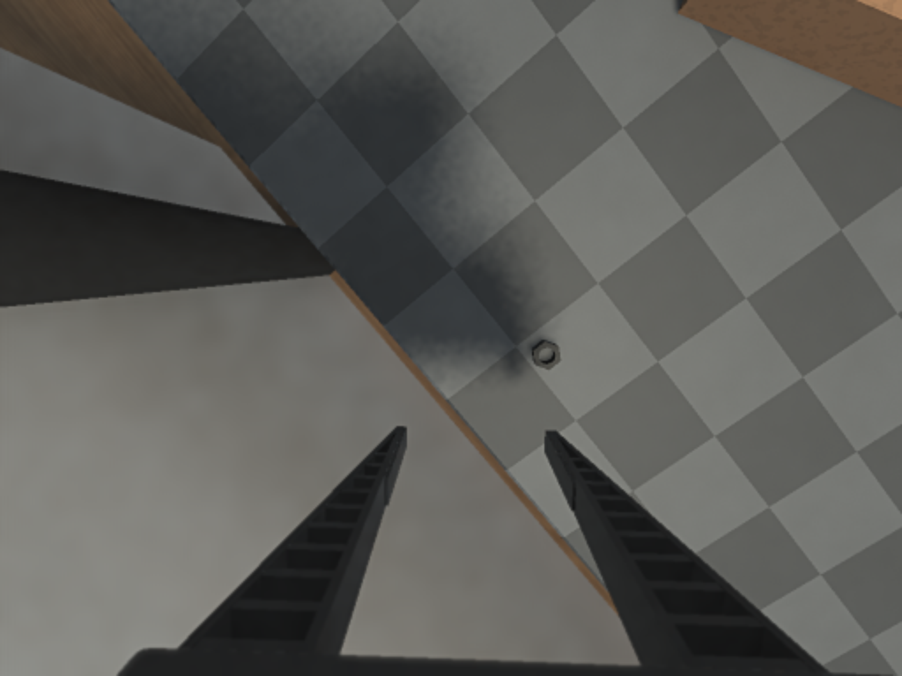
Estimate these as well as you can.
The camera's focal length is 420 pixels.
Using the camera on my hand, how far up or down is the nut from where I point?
up by 1.8 cm

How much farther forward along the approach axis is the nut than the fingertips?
5.6 cm

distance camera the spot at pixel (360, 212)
21.0 cm

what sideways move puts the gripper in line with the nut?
right by 4.0 cm

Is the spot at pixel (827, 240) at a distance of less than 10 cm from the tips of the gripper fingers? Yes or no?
no

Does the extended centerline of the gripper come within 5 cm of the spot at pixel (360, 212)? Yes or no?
no

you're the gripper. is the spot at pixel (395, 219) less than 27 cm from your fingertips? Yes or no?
yes

